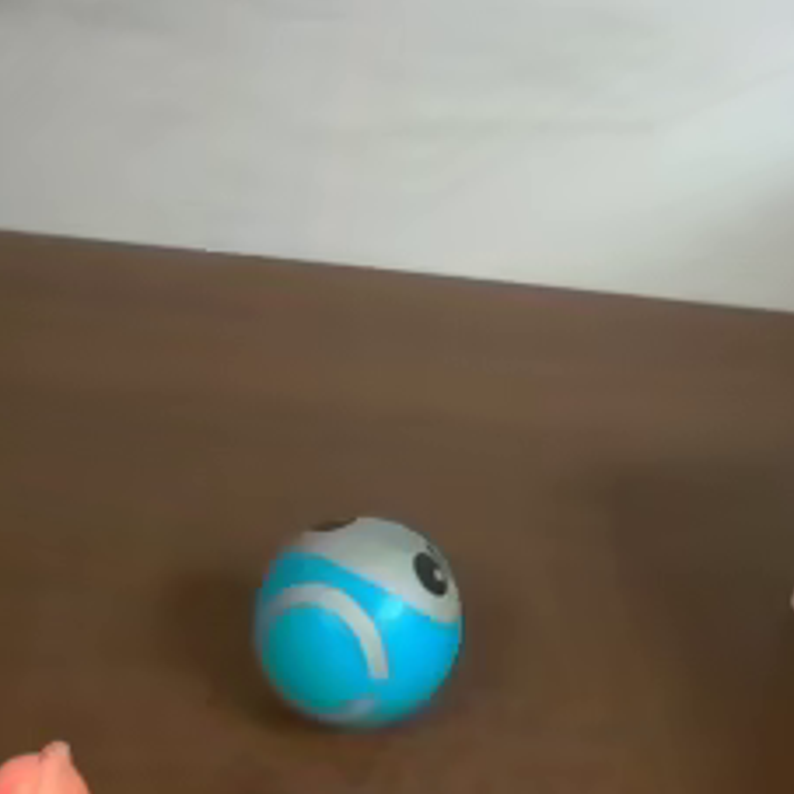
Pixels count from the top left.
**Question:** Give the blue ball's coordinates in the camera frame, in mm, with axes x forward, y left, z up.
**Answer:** (297, 21, -49)

